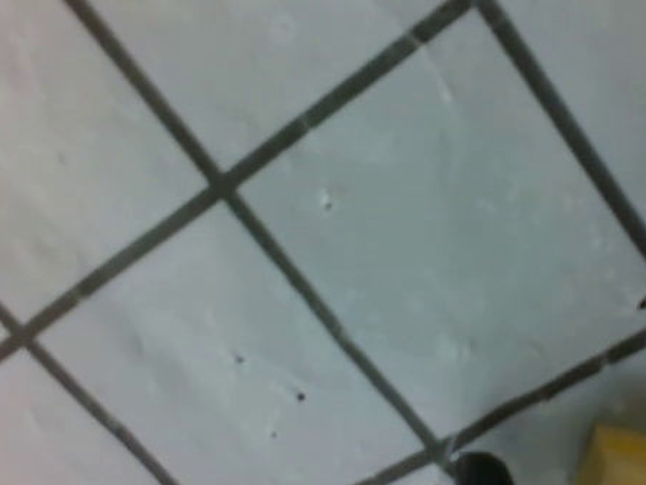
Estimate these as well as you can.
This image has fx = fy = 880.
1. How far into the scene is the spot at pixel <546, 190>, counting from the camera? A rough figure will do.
13 cm
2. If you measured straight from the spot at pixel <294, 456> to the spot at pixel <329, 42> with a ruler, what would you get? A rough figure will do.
7 cm
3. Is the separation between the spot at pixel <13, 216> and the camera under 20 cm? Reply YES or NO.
YES
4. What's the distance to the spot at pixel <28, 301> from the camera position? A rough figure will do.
15 cm
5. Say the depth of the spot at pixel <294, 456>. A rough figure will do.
16 cm
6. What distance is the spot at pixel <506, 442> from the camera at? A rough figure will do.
15 cm
